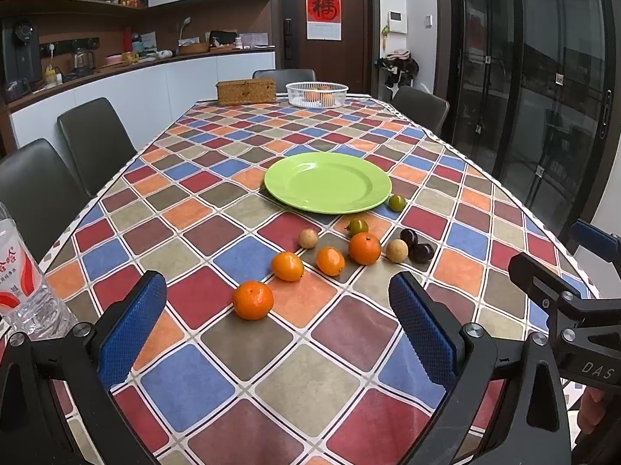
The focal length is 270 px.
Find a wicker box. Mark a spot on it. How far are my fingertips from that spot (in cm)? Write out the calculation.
Where the fingertips would meet: pixel (277, 266), depth: about 13.1 cm
Wicker box: pixel (235, 92), depth: about 108.1 cm
Ahead = object depth - fingertip depth = 108.1 - 13.1 = 95.0 cm
Right of the fingertips: about -17.8 cm
Down from the fingertips: about -47.3 cm
Total distance = sqrt(ahead^2 + right^2 + down^2) = sqrt(95.0^2 + (-17.8)^2 + (-47.3)^2) = 107.6 cm
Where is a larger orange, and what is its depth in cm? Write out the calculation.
Position in the image: (252, 299)
Opposite edges: (232, 300), (273, 300)
Size in the image = 273 - 232 = 41 px
True size: about 3.8 cm
Depth = focal length * true size / size in the image = 270 * 3.8 / 41 = 25.0 cm
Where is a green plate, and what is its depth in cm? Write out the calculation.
Position in the image: (330, 184)
Opposite edges: (264, 183), (390, 183)
Size in the image = 390 - 264 = 126 px
True size: about 21.7 cm
Depth = focal length * true size / size in the image = 270 * 21.7 / 126 = 46.5 cm
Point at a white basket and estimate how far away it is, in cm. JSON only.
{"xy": [303, 94], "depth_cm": 98.5}
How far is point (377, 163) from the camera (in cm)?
55.5
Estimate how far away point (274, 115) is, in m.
0.914
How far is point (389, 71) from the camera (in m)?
2.042
